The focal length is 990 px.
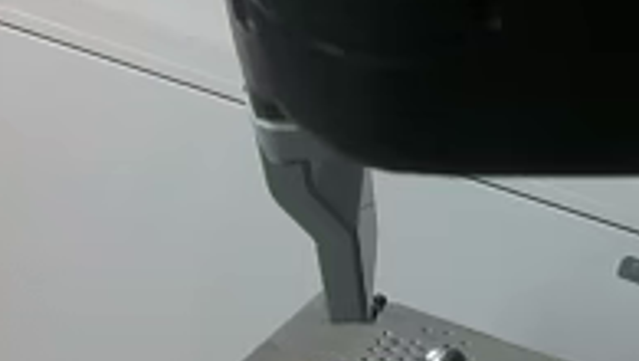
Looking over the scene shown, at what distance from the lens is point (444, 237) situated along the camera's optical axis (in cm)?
119.0

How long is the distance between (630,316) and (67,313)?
73.7cm

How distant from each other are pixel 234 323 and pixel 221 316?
0.063 ft

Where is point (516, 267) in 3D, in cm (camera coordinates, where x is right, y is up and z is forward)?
(23.3, -10.3, 116.8)

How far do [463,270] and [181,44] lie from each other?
49.3 cm

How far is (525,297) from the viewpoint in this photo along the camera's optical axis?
1.171m

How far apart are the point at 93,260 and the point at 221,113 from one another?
0.269 meters

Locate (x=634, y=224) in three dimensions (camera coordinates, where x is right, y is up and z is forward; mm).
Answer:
(363, -50, 1119)

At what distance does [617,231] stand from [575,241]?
5.1 centimetres

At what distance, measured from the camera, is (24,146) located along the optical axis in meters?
1.350

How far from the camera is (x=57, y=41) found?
131.2cm

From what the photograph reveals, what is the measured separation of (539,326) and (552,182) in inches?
6.96

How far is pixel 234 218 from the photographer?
4.193 feet

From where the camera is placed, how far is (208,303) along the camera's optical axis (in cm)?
131.1

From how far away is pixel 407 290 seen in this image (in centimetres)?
121.7

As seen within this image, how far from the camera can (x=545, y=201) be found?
115.1cm

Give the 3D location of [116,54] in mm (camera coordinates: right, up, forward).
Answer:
(-245, 153, 1292)

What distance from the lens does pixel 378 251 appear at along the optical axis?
1.219m
